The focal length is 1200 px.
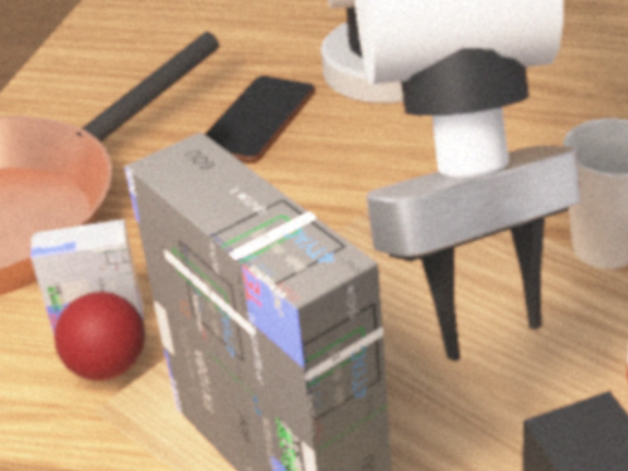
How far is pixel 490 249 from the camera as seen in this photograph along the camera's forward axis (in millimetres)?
1002

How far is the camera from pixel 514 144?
1.125m

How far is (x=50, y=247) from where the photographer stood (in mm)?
912

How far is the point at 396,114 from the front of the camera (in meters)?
1.182

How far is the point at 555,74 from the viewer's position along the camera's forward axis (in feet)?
3.998

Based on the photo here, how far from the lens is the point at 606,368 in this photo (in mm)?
882

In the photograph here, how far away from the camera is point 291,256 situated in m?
0.668

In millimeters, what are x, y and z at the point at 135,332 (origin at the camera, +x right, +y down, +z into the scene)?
(-131, 71, 892)

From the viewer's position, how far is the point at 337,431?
0.708m

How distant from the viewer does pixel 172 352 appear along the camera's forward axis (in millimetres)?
838
